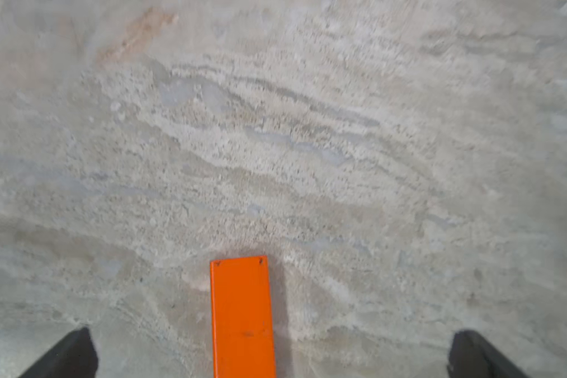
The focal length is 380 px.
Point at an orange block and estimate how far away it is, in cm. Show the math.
Position in the image: (245, 364)
Opposite edges: (212, 332), (272, 328)
Apparent size = sqrt((272 - 212)^2 + (332 - 328)^2) = 60 px
Actual size: about 2.8 cm
Depth = focal length * actual size / apparent size = 380 * 2.8 / 60 = 17.7 cm
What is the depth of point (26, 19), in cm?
24.0
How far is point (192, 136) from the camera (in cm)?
22.4
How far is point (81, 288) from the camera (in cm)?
19.7
